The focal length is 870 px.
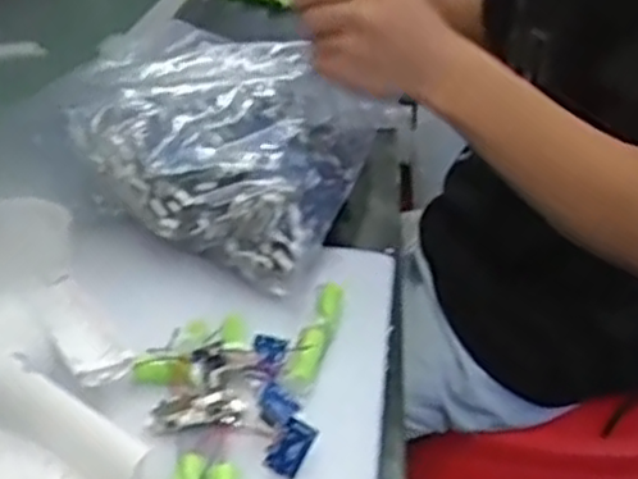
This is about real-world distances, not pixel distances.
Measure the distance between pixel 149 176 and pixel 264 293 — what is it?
110mm

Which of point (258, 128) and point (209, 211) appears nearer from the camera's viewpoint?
point (209, 211)

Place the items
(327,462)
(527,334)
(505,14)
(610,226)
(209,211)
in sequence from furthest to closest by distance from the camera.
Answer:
(505,14) > (527,334) > (610,226) > (209,211) > (327,462)

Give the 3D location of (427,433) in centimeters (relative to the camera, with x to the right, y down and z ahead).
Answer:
(11.5, 20.6, 91.8)

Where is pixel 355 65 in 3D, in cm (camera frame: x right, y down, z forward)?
(2.5, -11.9, 59.9)

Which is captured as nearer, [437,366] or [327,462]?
[327,462]

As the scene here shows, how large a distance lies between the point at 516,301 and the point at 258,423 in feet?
1.50

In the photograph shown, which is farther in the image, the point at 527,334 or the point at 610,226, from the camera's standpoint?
the point at 527,334

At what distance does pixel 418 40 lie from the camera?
0.58 m

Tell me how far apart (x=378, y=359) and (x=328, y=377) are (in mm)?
40

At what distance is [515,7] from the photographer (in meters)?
0.95

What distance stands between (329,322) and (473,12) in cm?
74.9

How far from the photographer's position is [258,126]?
0.68 m

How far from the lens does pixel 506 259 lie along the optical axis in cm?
82.6

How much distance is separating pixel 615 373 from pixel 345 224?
0.35 m

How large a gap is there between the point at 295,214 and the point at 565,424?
1.643ft

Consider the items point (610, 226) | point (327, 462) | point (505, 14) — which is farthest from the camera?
point (505, 14)

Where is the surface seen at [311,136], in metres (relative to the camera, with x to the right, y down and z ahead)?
(-0.006, -0.083, 0.702)

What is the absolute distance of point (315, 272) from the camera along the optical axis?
597mm

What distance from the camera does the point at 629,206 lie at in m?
0.64

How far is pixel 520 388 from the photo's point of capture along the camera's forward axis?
2.945 ft

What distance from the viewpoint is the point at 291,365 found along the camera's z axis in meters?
0.49

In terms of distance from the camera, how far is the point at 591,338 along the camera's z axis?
2.859ft
